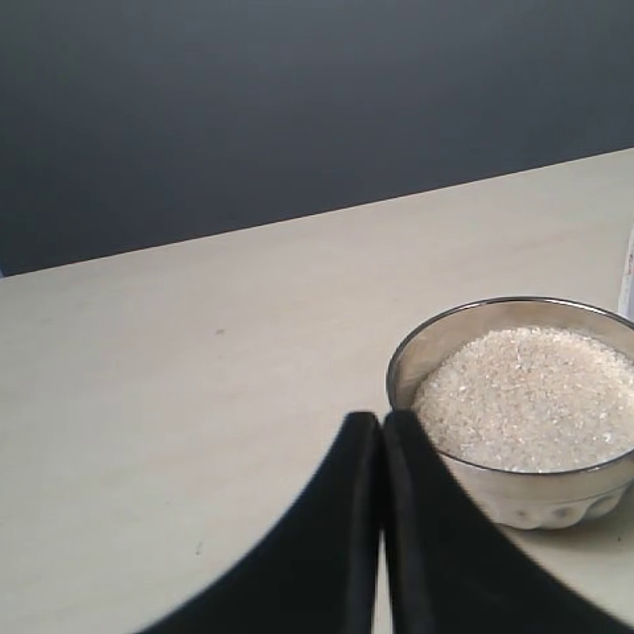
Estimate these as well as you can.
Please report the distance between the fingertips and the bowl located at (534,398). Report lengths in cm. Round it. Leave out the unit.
27
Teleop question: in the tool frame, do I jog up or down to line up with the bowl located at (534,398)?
down
